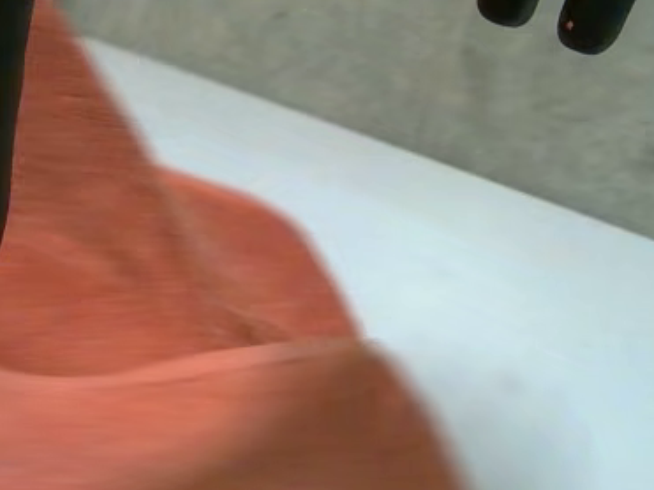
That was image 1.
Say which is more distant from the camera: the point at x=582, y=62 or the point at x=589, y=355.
the point at x=582, y=62
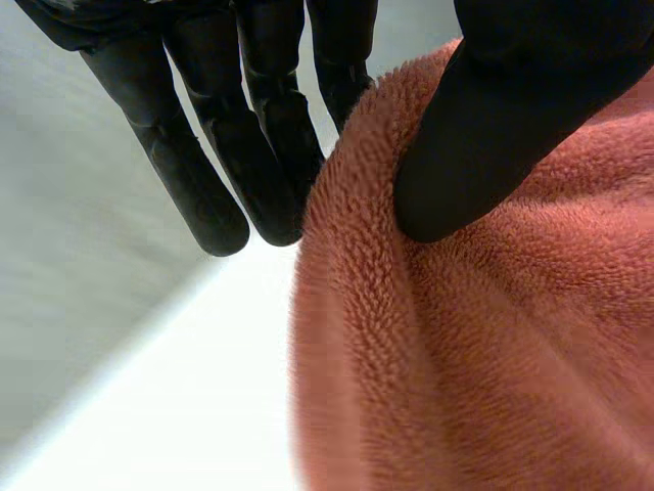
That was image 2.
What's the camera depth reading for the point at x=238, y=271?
605 millimetres
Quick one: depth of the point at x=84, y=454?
433 millimetres
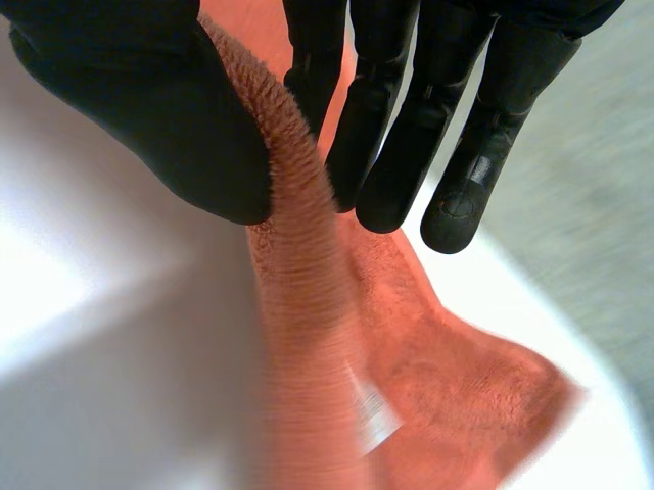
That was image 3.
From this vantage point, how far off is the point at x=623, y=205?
560 millimetres
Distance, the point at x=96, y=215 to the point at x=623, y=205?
653 millimetres
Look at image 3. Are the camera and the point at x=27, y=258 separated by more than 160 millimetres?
yes
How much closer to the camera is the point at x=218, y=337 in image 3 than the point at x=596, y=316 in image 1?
176 millimetres
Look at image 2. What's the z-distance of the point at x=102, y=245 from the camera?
612 millimetres
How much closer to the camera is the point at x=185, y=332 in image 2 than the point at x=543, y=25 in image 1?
103 millimetres
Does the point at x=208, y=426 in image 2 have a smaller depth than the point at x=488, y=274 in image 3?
yes
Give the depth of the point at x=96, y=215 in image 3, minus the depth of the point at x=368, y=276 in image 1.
-189 millimetres
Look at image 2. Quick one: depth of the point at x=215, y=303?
563 millimetres
